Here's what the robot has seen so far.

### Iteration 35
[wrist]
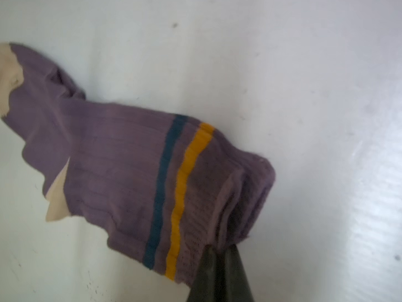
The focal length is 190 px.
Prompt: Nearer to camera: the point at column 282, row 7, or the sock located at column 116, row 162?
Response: the point at column 282, row 7

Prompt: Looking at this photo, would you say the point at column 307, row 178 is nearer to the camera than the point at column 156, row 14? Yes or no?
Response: yes


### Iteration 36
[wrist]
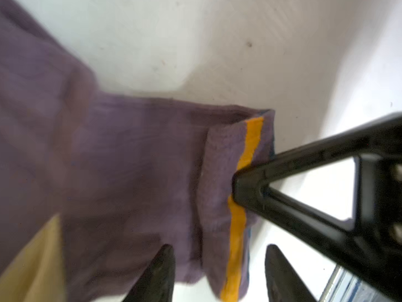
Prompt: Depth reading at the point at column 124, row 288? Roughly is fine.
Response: approx. 10 centimetres


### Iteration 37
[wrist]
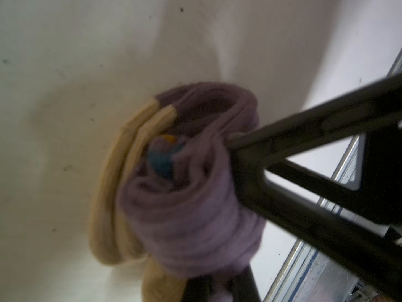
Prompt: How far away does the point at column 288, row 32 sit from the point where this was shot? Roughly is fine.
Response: approx. 10 centimetres

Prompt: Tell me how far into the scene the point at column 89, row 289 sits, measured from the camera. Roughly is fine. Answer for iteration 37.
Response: approx. 10 centimetres

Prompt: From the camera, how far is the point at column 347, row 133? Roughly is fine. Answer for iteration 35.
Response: approx. 8 centimetres


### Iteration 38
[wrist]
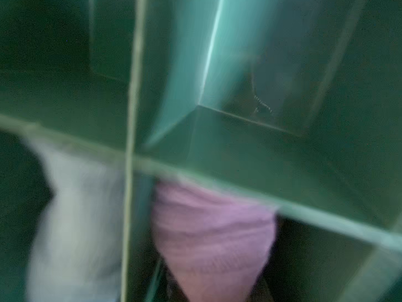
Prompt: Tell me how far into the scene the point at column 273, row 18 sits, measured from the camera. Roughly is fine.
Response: approx. 8 centimetres

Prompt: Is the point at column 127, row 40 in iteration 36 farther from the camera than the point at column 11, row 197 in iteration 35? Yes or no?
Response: no

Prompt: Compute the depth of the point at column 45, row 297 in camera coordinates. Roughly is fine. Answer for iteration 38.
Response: approx. 9 centimetres

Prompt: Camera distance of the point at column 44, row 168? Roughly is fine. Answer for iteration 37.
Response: approx. 7 centimetres

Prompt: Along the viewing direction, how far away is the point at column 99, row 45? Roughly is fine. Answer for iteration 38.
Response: approx. 10 centimetres

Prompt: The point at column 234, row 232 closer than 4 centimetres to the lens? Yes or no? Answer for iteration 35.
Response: no

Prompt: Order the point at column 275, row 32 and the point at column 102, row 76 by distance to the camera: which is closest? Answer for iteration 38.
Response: the point at column 275, row 32

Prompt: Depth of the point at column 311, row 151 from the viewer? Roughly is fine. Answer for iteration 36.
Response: approx. 8 centimetres

